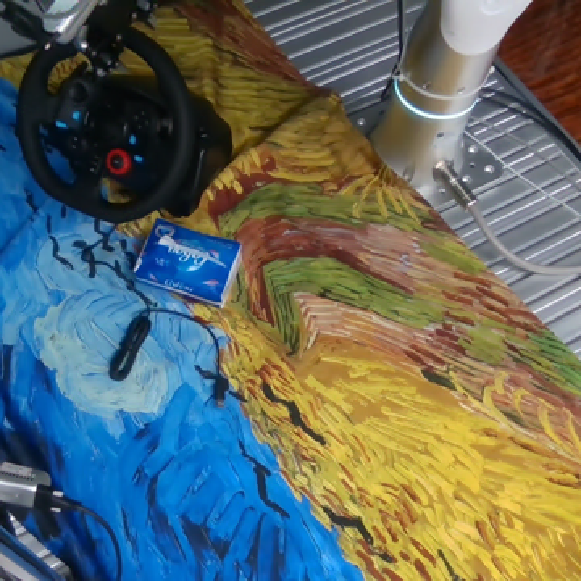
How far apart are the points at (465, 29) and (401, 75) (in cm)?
15.4
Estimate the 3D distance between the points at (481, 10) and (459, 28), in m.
0.036
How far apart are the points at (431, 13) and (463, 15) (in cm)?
6.1
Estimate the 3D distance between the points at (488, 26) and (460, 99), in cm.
13.4
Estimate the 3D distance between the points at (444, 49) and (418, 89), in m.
0.086
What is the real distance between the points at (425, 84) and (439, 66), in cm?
4.1
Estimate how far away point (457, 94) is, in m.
1.031
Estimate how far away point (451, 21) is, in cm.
91.6
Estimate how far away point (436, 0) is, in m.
0.922
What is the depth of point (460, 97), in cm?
103.9
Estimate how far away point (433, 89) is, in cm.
102.9
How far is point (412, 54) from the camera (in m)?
1.020
